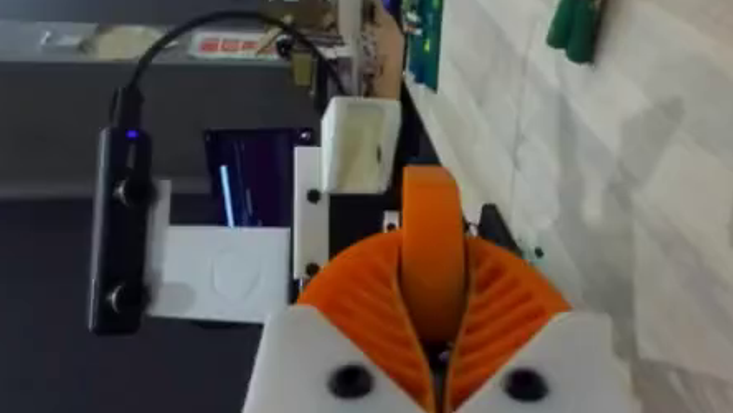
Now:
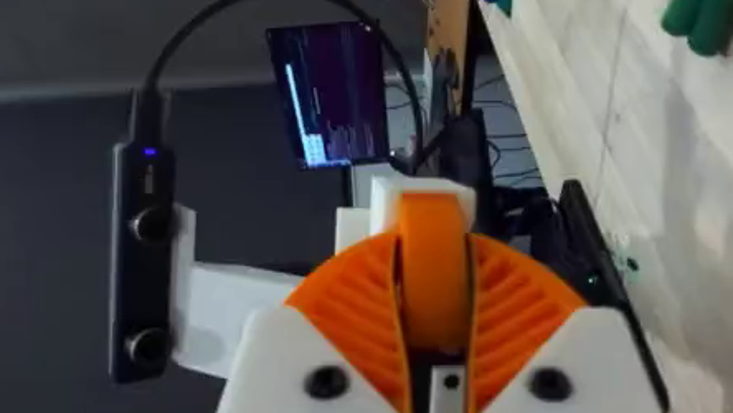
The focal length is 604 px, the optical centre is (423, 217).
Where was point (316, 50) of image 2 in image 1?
[252, 155]
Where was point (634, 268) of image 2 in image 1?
[540, 255]
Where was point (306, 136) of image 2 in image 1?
hidden
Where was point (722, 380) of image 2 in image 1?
[608, 313]
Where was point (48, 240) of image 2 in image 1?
out of view
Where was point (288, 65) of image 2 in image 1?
[223, 166]
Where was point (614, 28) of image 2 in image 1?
[518, 72]
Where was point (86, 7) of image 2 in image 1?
[18, 111]
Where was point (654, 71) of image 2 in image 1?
[547, 93]
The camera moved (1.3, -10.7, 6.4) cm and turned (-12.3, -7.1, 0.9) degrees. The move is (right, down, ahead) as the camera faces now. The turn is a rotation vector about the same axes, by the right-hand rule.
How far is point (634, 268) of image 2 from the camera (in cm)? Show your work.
In image 1: (540, 255)
Lens distortion: small
With the camera's turn undone = (540, 255) rotated by (12.3, 7.1, -0.9) degrees = (621, 121)
Shift in y = 121 - 268 = -147 px
Pixels from centre = 121 - 217 = -96 px
Depth = (focal length * move down - pixels from centre * move ahead) / shift = (604 * (-10.7) - (-96) * 6.4) / (-147) = (-6462.8 - (-614.4)) / (-147) = -5848.4 / (-147) = 39.8 cm
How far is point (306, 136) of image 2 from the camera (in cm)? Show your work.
In image 1: hidden, so can't triangulate
Depth by eye: about 207.0 cm
